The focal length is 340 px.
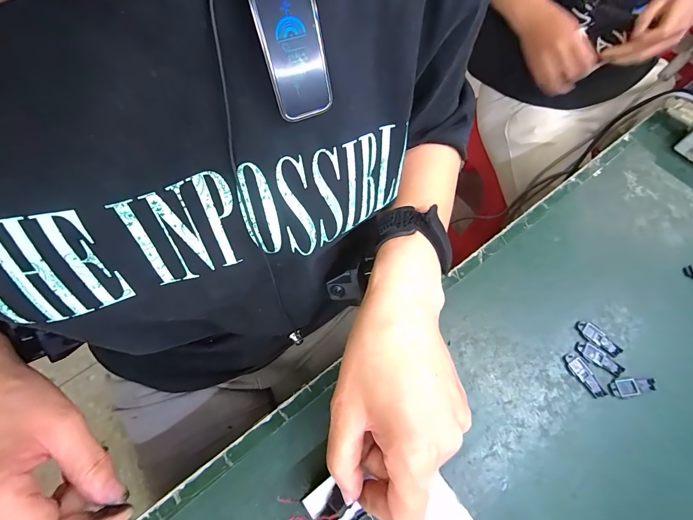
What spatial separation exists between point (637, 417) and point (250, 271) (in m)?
0.331

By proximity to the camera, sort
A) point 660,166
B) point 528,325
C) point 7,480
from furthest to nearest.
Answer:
point 660,166 > point 528,325 > point 7,480

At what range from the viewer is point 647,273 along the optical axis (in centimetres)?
34.0

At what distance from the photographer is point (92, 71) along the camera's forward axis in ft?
0.417

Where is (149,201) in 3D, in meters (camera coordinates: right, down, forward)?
(-0.095, -0.028, 0.166)

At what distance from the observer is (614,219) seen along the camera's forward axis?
1.199 ft

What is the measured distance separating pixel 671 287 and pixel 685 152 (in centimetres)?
17.6

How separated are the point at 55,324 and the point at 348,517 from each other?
8.04 inches

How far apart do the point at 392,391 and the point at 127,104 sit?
177mm

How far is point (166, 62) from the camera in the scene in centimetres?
13.3

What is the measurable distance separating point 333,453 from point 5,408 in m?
0.197

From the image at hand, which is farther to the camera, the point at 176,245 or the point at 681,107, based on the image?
the point at 681,107

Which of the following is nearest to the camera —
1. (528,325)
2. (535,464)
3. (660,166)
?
(535,464)

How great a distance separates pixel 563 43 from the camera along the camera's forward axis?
0.519 meters

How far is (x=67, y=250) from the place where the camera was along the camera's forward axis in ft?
0.538

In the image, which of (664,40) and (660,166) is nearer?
(660,166)

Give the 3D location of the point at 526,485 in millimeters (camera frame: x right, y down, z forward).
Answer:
(136, 171, 259)

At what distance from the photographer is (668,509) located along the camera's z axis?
256mm

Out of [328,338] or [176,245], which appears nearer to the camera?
[176,245]

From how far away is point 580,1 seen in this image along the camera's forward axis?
55.9 cm

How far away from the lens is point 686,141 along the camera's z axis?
38.5 centimetres

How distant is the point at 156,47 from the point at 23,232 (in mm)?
105

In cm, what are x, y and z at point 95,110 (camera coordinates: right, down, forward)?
(-9.9, -5.9, 13.5)
